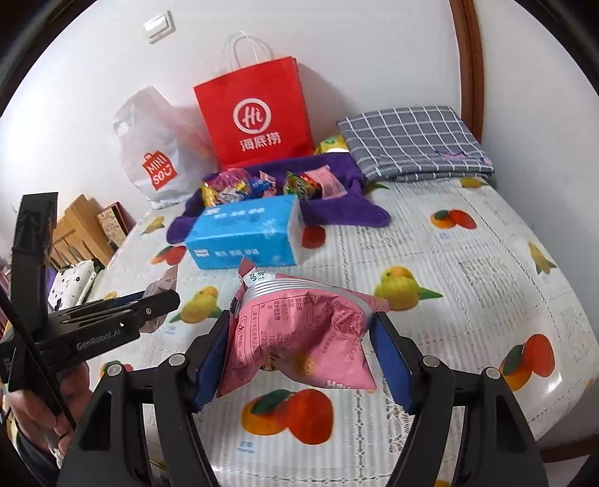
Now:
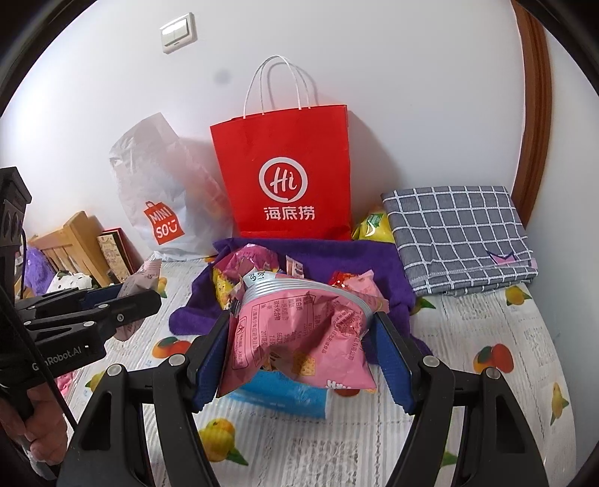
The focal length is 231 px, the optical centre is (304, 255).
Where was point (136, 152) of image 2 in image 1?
[136, 112]
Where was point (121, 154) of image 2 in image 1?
[124, 116]
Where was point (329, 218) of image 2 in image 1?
[292, 139]
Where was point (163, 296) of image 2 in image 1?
[161, 226]
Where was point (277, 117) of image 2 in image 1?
[242, 73]
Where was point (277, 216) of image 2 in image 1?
[251, 146]
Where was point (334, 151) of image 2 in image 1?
[287, 87]
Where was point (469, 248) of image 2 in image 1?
[417, 149]
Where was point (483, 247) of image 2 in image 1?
[432, 148]
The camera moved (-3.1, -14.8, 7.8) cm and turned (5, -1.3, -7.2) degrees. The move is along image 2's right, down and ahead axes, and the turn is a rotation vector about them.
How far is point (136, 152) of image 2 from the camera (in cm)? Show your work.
Same point in image 1: (136, 112)
Lens distortion: too large to triangulate
Depth ≈ 29.0 cm
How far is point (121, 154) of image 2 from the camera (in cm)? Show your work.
Same point in image 1: (124, 116)
Lens distortion: too large to triangulate
Depth ≈ 28.0 cm
